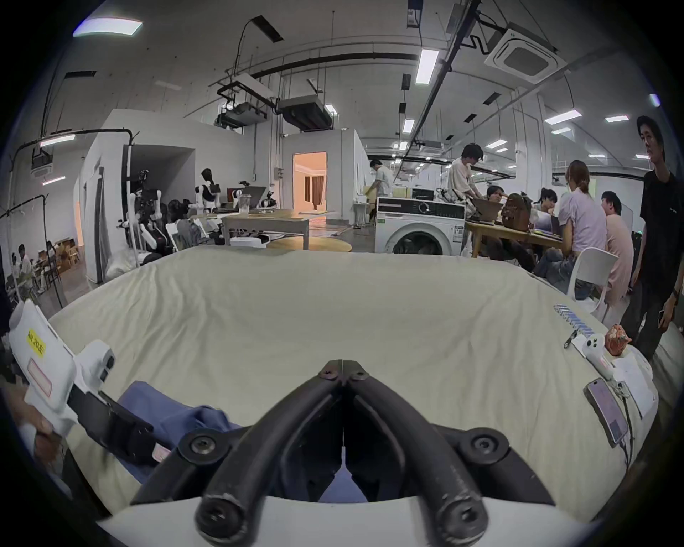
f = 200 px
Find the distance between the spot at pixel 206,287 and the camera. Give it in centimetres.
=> Approximately 53.9cm
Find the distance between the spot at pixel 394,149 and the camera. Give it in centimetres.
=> Approximately 680.8cm
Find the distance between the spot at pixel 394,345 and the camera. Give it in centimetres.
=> Approximately 33.9cm
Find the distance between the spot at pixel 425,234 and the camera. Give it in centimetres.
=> Approximately 122.1cm
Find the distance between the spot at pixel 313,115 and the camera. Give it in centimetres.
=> Approximately 421.0cm
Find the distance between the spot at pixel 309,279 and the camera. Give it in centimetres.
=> Approximately 63.8cm
